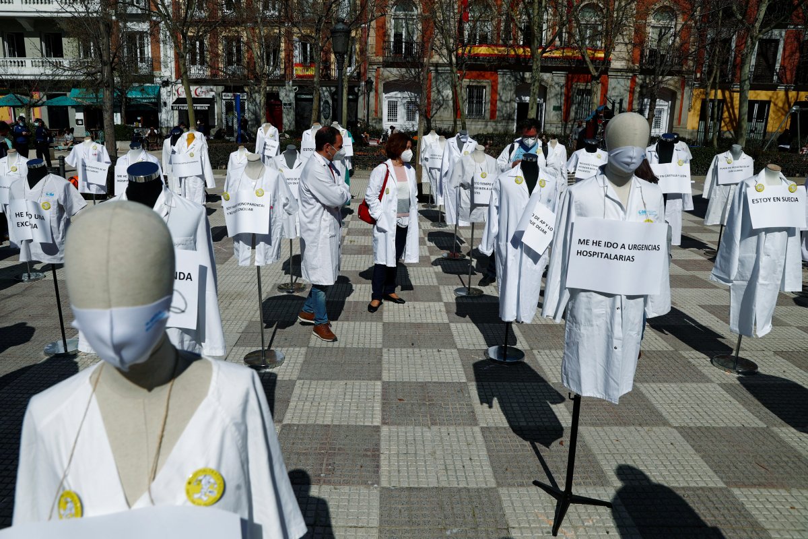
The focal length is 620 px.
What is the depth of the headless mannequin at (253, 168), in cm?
649.2
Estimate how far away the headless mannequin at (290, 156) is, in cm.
992.2
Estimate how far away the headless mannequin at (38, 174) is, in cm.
679.7
